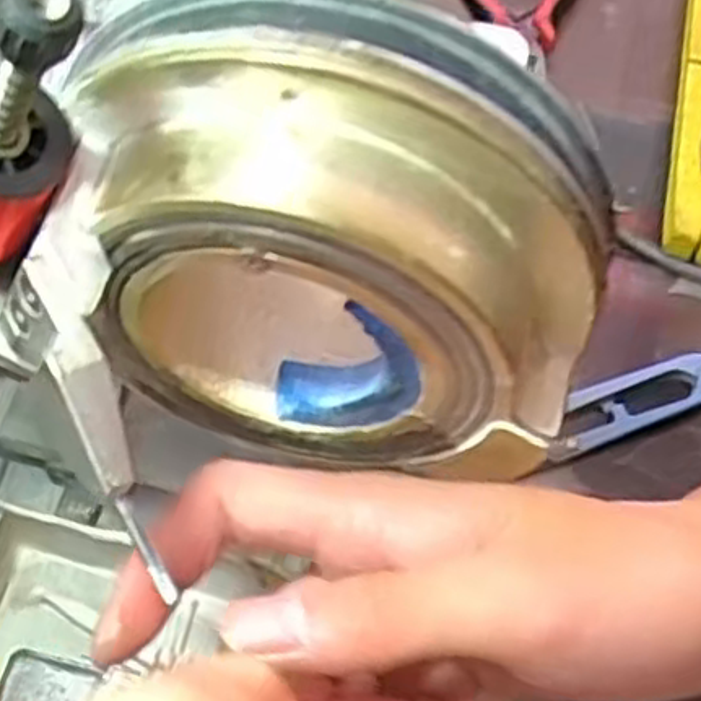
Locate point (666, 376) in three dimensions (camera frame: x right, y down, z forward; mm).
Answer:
(112, 10, 379)

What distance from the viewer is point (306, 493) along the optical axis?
227mm

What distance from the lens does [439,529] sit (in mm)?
216

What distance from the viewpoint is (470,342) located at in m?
0.194

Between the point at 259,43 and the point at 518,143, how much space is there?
4.7 cm

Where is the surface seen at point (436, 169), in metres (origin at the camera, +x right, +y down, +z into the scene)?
(0.015, -0.032, 0.187)

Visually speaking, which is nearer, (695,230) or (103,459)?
(103,459)

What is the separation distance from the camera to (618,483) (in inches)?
14.44

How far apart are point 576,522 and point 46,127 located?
13.0 centimetres

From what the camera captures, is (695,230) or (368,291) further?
(695,230)

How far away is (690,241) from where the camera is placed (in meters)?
0.403

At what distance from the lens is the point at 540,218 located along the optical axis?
191 millimetres

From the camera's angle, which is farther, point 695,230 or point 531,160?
point 695,230

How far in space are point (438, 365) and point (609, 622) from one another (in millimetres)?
59

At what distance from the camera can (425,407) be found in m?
0.217

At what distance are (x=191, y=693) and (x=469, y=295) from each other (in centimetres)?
10.1

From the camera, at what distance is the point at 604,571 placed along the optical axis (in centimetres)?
20.4

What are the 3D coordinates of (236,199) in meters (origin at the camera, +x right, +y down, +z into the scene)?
(-0.020, -0.026, 0.177)

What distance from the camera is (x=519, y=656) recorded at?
0.652ft

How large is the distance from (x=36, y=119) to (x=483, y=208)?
8.4 centimetres

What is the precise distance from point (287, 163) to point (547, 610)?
0.097 meters
